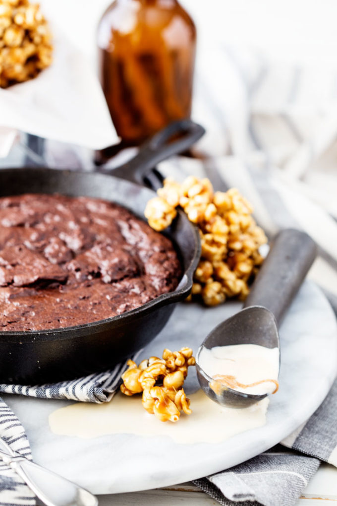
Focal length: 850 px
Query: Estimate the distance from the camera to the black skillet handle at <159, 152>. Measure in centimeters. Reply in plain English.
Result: The camera is 64.5 centimetres from the black skillet handle at <159, 152>.
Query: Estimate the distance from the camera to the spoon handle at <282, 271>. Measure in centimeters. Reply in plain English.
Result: The camera is 56.9 centimetres from the spoon handle at <282, 271>.
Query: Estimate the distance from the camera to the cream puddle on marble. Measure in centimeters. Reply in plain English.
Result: The camera is 47.6 centimetres from the cream puddle on marble.
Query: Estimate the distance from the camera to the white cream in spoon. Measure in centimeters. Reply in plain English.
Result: The camera is 49.2 centimetres from the white cream in spoon.
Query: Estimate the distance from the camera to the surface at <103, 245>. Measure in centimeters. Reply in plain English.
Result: The camera is 57.0 centimetres from the surface at <103, 245>.
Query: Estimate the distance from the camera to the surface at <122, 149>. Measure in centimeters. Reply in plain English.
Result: The camera is 76.1 centimetres from the surface at <122, 149>.
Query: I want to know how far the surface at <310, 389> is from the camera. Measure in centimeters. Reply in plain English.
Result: 50.5 centimetres.
